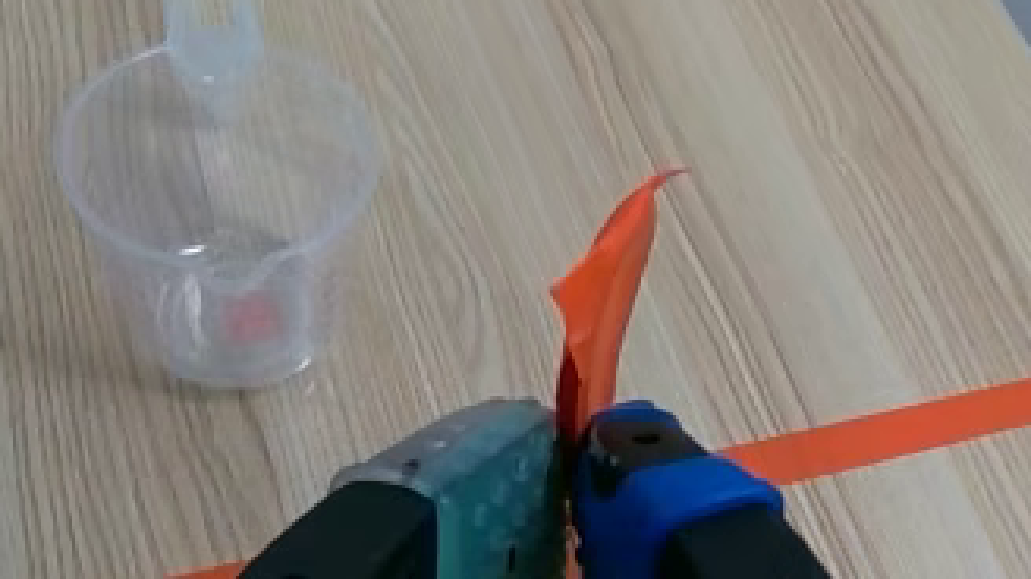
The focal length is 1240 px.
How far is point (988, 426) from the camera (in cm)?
49.3
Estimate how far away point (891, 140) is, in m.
0.56
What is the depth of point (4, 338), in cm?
42.0
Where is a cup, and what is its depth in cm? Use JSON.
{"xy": [215, 158], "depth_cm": 47.2}
